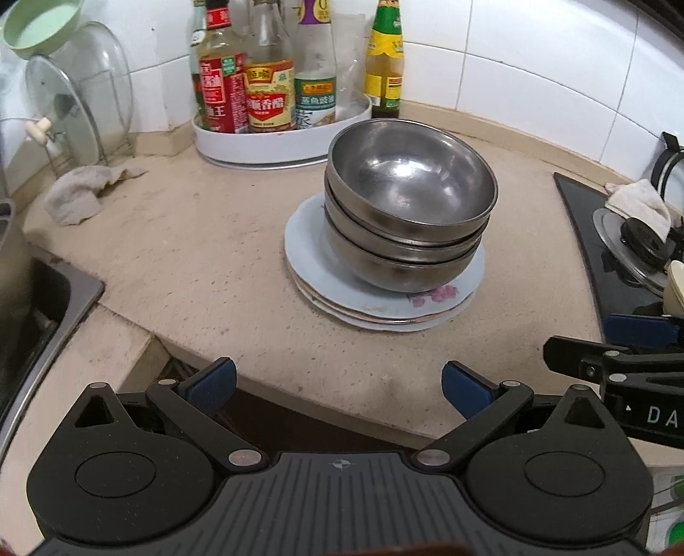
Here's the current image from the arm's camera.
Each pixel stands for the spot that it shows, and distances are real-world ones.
(1) How long would a straight line from the spot at 470,125 to the spot at 150,141 be? Answer in a sentence.
Solution: The spot at 470,125 and the spot at 150,141 sit about 60.9 centimetres from each other.
(2) Where in the image do you see any stacked plates, and how far from the camera (in centimeters)? Don't guess: give "missing" if it isn't shown.
Solution: 325,274, 24.2 centimetres
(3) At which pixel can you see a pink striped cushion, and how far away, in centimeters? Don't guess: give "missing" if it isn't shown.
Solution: missing
(4) The spot at 527,231 vs the spot at 155,181: is the first one farther from the camera?
Solution: No
(5) How distant is the steel bowls @ 408,205 from the spot at 543,194? Answer in a sentence. Don't guess: give "missing" if it isn't shown.
Solution: The segment joining the spot at 543,194 and the steel bowls @ 408,205 has a length of 36.1 centimetres.
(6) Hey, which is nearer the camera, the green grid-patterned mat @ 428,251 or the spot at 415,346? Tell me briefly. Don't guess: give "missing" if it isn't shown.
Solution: missing
(7) How far does the camera sit from the counter @ 193,265? Answer in a sentence. Don't guess: give "missing" if it isn't shown.
Solution: Seen from the camera, the counter @ 193,265 lies at a depth of 29.6 centimetres.
